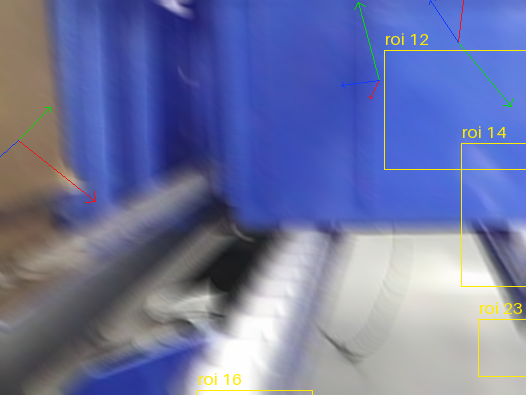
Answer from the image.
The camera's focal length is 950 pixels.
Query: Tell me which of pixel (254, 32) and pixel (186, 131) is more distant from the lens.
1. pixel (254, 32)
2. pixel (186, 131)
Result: 2.
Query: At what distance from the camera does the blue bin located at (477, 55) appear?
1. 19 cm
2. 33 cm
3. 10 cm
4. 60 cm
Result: 4.
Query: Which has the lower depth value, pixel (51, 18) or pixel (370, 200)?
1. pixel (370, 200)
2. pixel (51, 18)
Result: 2.
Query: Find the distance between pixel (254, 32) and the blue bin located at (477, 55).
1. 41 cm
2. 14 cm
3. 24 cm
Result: 2.
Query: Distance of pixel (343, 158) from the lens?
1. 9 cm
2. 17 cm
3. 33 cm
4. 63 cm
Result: 4.
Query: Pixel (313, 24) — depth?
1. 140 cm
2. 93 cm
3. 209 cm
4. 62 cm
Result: 4.
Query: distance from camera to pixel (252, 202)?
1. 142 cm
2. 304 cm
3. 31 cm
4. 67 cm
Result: 4.
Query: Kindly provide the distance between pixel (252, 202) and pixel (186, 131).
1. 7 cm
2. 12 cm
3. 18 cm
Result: 2.
